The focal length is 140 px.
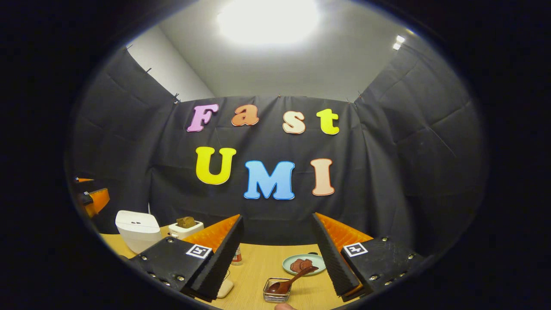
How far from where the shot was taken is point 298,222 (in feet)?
2.699

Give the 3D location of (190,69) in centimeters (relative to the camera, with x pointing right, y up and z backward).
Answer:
(-165.4, 190.2, -170.2)

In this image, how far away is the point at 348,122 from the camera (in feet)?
3.594

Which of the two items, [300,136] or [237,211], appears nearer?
[237,211]

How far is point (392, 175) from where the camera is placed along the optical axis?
63.2 cm

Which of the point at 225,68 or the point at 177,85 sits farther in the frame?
the point at 225,68

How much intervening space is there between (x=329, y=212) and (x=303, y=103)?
1.064 metres

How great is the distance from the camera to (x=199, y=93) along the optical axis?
2.261 meters

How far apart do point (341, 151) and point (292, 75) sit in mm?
1931

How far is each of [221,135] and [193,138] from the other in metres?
0.267

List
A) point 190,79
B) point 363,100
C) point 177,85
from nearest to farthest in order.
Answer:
point 363,100 < point 177,85 < point 190,79

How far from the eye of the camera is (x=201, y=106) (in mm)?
1106

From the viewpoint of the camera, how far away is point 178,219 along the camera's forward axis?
0.518 meters

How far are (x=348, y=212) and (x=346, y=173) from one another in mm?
325

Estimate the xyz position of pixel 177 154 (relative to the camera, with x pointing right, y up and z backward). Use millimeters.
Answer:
(-859, 22, -963)

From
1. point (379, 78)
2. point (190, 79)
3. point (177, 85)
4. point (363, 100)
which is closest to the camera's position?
point (379, 78)

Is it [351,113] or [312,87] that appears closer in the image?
[351,113]

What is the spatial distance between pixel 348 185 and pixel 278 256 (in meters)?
0.706

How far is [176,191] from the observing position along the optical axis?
0.877m

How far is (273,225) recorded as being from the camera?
82.2cm

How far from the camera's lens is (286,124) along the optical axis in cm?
108.4

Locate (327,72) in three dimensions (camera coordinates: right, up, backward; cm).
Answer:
(86.1, 163.9, -181.8)

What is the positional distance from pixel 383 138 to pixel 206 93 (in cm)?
317.6
